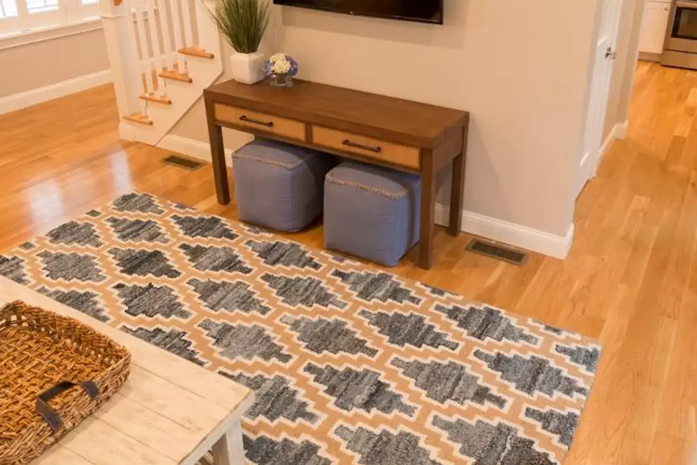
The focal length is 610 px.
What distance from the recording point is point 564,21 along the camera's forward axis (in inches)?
101

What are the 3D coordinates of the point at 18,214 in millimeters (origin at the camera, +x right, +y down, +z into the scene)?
(-1877, -141, 3751)

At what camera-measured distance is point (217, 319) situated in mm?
2855

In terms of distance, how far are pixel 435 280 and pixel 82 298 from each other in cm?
166

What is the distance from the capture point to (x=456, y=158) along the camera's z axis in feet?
10.2

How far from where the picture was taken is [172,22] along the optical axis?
4451mm

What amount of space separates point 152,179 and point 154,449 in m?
2.72

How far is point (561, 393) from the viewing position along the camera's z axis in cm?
239

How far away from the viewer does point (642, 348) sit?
2.58 m

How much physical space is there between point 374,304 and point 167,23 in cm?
283

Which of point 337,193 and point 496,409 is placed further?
point 337,193

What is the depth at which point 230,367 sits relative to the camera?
8.51ft

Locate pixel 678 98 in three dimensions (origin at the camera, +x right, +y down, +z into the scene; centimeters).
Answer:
(316, -128, 537)

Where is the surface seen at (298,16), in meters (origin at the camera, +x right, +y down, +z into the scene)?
(-0.27, -1.25, 3.37)

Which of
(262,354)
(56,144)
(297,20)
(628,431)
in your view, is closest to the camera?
(628,431)

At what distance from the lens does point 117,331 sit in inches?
84.5

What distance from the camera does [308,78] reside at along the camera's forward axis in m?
3.53

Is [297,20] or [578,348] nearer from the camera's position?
[578,348]

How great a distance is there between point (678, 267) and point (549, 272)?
685mm

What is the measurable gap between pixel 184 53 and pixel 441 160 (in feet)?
6.67

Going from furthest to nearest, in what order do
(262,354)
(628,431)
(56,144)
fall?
(56,144) → (262,354) → (628,431)

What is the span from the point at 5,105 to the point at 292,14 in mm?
3028

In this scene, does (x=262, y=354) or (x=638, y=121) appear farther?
(x=638, y=121)
